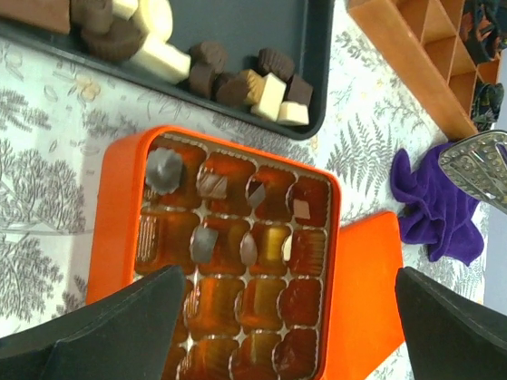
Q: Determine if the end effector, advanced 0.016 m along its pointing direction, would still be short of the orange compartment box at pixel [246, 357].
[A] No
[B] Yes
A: B
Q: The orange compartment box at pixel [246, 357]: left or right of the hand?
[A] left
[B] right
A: A
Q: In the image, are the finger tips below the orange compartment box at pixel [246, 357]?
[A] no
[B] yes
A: A
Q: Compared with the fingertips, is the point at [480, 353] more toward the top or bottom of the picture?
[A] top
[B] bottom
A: B
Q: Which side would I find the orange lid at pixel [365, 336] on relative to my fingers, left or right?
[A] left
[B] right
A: B
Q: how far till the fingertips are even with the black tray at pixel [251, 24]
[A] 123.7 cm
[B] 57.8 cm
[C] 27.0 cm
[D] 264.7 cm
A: C
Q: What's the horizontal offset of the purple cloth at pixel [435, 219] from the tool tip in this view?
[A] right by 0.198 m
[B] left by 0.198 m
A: A
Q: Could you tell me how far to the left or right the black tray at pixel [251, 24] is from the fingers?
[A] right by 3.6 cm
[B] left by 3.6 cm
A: B
